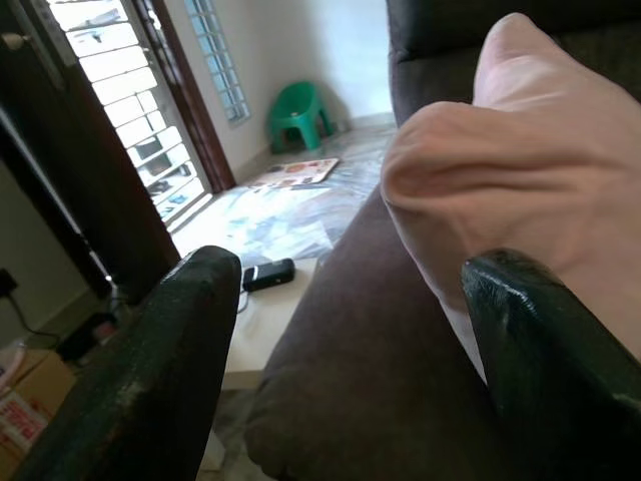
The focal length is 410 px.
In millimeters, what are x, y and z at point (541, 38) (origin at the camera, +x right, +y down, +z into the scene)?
(240, -219, 442)

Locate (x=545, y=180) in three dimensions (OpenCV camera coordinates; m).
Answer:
(0.127, -0.033, 0.229)

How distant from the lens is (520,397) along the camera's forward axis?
7.4 centimetres

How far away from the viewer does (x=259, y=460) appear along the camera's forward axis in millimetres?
345

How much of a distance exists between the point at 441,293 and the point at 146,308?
0.246 m

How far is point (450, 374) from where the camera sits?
0.344m

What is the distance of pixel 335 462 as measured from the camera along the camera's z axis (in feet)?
1.033

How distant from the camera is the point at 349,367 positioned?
0.354 meters

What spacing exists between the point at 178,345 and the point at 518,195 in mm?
216

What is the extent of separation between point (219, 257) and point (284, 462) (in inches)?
11.87

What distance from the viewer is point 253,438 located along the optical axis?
13.92 inches

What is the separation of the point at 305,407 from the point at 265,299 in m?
0.553

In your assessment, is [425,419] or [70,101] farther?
[70,101]

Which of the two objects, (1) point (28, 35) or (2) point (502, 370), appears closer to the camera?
(2) point (502, 370)

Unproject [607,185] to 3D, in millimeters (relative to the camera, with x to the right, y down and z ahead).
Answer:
(168, -31, 237)

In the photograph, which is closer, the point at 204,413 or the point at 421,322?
the point at 204,413

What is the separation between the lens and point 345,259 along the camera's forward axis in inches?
20.03

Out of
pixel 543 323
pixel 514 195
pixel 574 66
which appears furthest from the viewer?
pixel 574 66

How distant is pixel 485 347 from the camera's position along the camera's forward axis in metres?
0.089

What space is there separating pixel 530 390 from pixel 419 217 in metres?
0.181

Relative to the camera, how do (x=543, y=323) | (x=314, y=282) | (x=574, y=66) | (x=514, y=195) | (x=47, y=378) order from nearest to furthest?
(x=543, y=323), (x=514, y=195), (x=574, y=66), (x=314, y=282), (x=47, y=378)

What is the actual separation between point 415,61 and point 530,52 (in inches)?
13.75

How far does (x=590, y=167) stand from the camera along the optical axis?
23.6cm
